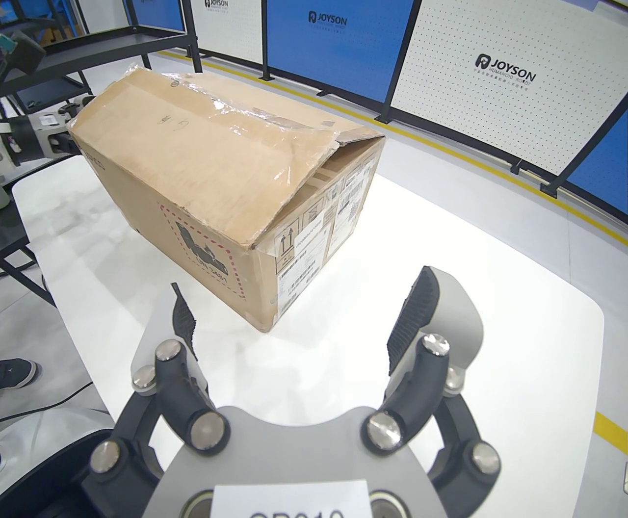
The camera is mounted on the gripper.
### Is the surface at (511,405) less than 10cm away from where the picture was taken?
no

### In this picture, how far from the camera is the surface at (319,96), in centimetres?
It's 222.4cm away.

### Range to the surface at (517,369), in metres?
The depth is 0.287m.

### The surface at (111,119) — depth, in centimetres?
It's about 23.1cm away.

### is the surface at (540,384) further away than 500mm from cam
no

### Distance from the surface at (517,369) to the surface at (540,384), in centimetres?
Just about 3.3cm.

